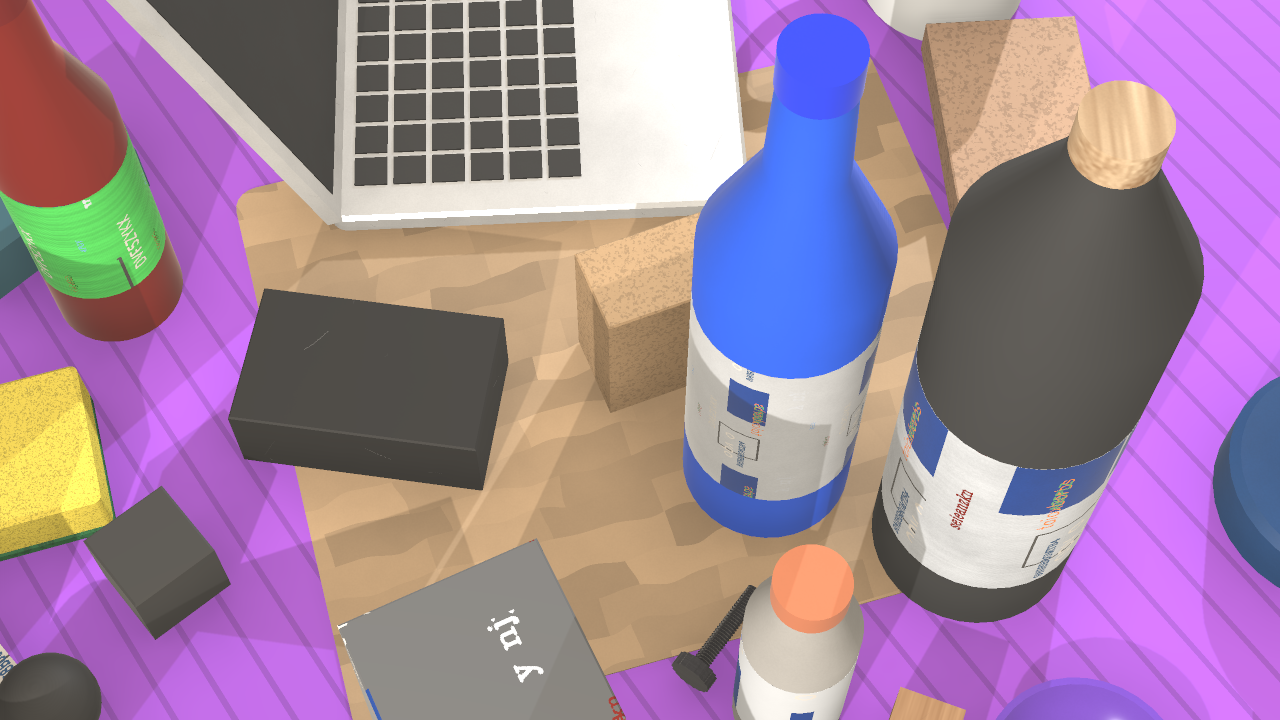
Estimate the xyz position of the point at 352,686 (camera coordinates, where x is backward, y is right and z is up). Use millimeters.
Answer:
(-819, -124, -141)

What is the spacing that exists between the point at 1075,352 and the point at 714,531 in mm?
265

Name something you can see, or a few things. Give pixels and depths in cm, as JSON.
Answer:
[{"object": "bottle", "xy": [799, 640], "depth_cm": 70.6}]

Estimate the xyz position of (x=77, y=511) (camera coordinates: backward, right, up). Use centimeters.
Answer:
(-82.9, -24.5, -6.6)

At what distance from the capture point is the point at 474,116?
94.9 centimetres

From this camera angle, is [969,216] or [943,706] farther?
[943,706]

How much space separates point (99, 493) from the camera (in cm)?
82.9

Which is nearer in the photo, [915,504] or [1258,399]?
[915,504]

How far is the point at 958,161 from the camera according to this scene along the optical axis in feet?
3.040

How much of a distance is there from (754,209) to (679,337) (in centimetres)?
18.3

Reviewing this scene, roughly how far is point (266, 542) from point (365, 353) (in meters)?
0.096

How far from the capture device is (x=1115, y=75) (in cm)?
98.0

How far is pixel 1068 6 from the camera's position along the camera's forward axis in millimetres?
1002

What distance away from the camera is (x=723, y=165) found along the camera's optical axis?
0.937 m

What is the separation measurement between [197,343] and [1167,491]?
0.456 meters

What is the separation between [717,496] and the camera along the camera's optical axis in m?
0.835

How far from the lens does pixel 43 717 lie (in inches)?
30.41
